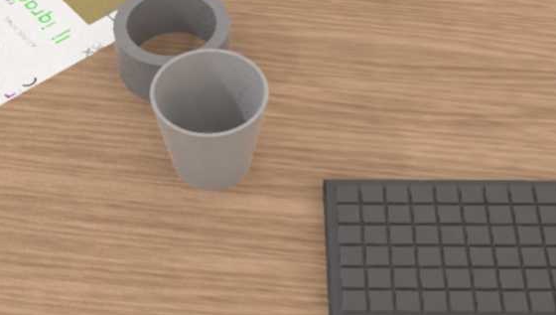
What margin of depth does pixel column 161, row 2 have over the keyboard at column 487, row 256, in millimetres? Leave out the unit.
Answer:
133
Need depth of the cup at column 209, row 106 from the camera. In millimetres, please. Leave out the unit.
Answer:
872
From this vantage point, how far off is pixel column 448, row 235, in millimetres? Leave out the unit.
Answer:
812
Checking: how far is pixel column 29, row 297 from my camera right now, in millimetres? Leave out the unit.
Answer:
789
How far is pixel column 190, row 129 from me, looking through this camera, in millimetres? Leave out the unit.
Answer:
879
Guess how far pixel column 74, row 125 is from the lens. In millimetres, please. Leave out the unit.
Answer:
894
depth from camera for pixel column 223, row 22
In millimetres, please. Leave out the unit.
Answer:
905
